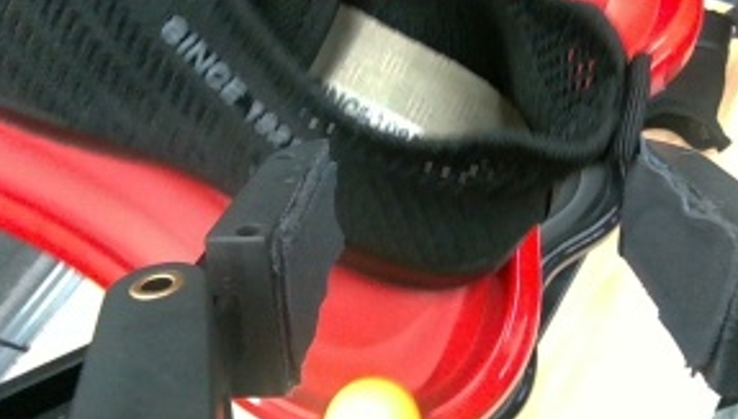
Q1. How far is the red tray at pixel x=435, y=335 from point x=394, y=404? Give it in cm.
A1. Just about 4 centimetres.

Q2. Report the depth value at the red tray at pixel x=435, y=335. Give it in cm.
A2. Roughly 21 centimetres from the viewpoint.

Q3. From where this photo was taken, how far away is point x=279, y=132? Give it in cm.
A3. Estimated at 20 centimetres.

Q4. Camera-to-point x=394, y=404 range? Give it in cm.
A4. Approximately 17 centimetres.

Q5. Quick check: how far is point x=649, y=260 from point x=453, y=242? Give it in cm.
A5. Roughly 9 centimetres.

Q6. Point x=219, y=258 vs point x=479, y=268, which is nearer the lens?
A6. Point x=219, y=258 is in front.

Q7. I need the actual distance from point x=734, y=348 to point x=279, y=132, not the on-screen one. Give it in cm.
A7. About 15 centimetres.

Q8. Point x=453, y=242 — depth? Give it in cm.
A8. Maybe 19 centimetres.

